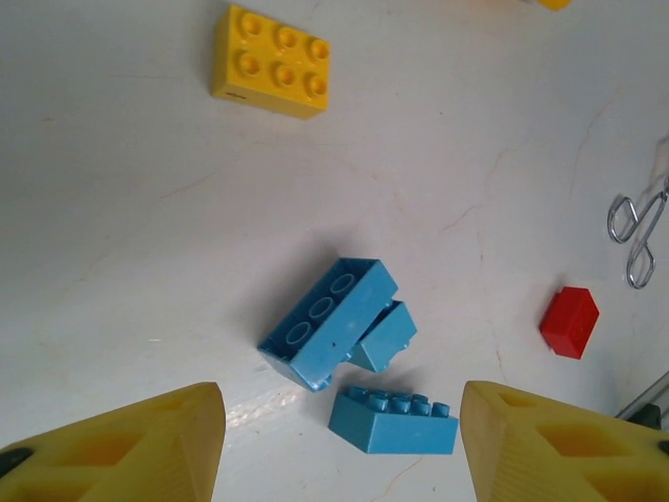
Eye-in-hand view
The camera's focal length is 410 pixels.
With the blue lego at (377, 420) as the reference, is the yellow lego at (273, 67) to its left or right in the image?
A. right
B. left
B
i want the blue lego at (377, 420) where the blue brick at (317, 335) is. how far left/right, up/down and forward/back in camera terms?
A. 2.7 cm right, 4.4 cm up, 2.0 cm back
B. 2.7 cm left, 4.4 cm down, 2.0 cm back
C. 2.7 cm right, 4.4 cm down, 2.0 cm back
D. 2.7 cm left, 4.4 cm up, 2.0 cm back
D
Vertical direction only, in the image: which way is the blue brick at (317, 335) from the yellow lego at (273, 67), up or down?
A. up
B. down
B
